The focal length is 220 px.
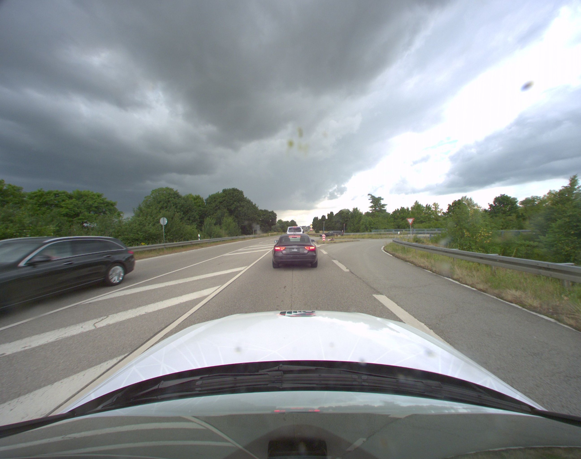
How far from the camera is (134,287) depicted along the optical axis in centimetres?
613

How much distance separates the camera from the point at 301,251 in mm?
7942

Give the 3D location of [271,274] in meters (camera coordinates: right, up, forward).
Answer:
(-0.81, -1.59, 7.57)

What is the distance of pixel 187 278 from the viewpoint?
7.07 metres

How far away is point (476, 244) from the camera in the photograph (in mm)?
16288

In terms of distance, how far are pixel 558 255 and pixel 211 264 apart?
57.6 feet

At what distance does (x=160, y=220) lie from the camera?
18739 mm

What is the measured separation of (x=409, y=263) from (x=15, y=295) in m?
11.8

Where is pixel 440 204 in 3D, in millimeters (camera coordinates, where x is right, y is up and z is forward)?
(44205, 7109, 65718)

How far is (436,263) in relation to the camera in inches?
329

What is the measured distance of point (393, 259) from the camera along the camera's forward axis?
10.9 m

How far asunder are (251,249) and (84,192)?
38097 millimetres

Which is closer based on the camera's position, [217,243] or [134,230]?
[134,230]

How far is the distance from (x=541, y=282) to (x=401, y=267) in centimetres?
428

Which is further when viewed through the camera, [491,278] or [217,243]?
[217,243]

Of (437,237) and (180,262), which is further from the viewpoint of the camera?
(437,237)

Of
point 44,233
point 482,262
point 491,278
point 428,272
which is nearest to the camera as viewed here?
point 491,278

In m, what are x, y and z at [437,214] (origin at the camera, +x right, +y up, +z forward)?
(41.68, 3.99, 63.51)

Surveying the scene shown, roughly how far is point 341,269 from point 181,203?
138 feet

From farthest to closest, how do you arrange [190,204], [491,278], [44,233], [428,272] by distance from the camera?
[190,204], [44,233], [428,272], [491,278]

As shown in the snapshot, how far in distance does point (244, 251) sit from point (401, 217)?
65.0 m

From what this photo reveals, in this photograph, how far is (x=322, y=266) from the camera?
9.01 m

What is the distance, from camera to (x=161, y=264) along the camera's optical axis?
10.3 metres
